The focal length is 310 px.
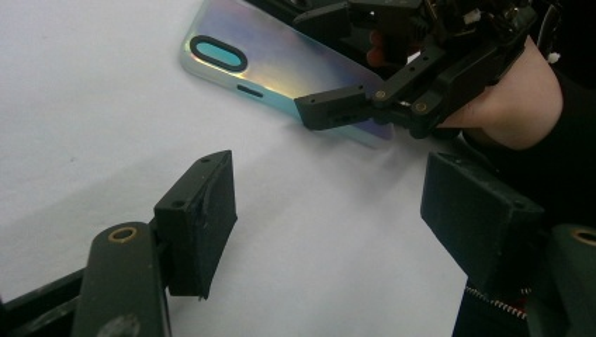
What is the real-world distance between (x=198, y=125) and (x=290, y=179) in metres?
0.06

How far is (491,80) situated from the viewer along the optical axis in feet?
0.56

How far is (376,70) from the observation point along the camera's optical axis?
24.7 centimetres

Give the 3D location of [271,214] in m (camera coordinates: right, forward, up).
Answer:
(-0.013, 0.153, -0.023)

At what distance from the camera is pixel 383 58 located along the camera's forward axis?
0.23 meters

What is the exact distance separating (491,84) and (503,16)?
0.122 feet

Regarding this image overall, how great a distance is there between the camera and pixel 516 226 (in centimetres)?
6.8

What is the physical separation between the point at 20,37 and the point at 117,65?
3.8cm

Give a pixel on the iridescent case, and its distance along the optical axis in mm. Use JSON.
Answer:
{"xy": [281, 63], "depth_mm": 199}

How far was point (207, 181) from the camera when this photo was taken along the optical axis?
80 mm

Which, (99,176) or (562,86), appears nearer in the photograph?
(99,176)

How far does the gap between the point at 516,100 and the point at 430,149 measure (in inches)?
2.74

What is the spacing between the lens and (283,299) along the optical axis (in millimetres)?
135

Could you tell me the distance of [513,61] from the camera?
17.2 centimetres

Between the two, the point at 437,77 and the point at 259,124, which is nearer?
the point at 437,77

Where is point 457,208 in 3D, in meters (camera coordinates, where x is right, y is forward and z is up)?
(0.045, 0.087, -0.011)

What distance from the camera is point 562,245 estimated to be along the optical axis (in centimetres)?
6.1

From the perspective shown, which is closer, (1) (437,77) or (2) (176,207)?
(2) (176,207)
